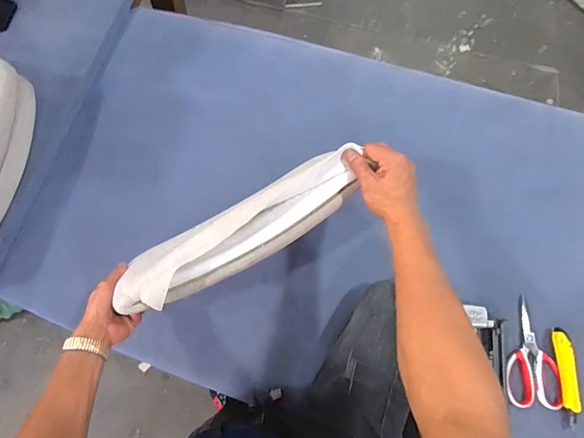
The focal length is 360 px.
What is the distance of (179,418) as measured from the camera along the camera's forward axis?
126.7 cm

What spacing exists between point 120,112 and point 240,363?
0.580 metres

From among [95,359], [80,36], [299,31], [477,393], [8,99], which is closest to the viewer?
[477,393]

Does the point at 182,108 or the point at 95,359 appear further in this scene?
the point at 182,108

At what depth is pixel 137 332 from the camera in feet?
2.074

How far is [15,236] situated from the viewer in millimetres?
642

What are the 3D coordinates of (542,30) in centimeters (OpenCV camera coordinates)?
(121.7, -93.3, 202.8)

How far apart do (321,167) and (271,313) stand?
29.4cm

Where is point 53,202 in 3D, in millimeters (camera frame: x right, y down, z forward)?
(-486, -34, 683)

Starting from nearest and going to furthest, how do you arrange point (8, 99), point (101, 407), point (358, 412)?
point (358, 412) < point (8, 99) < point (101, 407)

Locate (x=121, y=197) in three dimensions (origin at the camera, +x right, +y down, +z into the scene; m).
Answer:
(-0.364, -0.044, 0.732)

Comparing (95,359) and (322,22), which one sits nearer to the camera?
(95,359)

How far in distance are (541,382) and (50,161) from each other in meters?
1.011

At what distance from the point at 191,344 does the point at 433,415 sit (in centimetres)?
44.4

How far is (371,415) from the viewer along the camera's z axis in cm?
52.1

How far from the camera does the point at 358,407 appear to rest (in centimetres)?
52.8

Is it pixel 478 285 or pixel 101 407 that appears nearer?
pixel 478 285

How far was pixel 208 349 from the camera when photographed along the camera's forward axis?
66.3 centimetres

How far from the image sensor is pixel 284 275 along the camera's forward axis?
2.256 ft

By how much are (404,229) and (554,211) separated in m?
0.485

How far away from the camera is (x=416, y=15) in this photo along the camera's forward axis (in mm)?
1891

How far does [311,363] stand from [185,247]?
1.114ft

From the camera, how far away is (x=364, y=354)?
56.8cm
